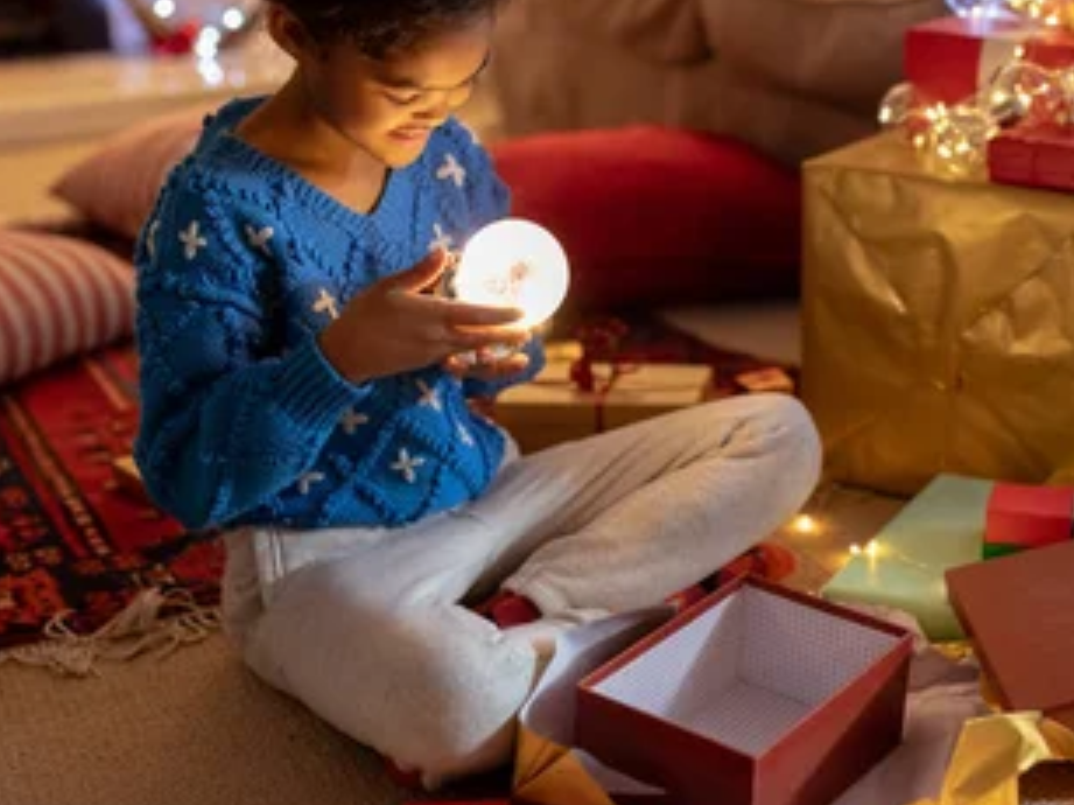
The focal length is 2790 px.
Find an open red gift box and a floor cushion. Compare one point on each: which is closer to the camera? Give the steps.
Open red gift box: pixel (750, 715), depth ≈ 221.5 cm
Floor cushion: pixel (659, 215), depth ≈ 310.2 cm
Compare the depths: 221.5 < 310.2
Closer to the camera: open red gift box
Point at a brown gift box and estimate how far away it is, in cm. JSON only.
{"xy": [1012, 313], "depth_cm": 253.1}
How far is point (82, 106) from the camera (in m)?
4.167
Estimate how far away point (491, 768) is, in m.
2.171
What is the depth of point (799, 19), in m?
3.097
